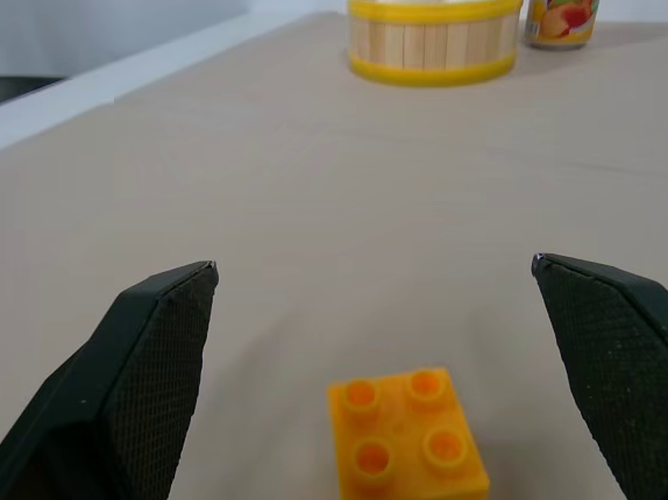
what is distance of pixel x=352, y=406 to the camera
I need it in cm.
11.7cm
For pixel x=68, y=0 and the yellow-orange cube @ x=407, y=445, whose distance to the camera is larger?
Pixel x=68, y=0
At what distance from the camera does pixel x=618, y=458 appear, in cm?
7.2cm
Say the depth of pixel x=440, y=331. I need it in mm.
161mm
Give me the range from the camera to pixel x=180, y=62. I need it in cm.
52.5cm
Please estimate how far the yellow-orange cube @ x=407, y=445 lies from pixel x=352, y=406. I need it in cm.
1.6cm
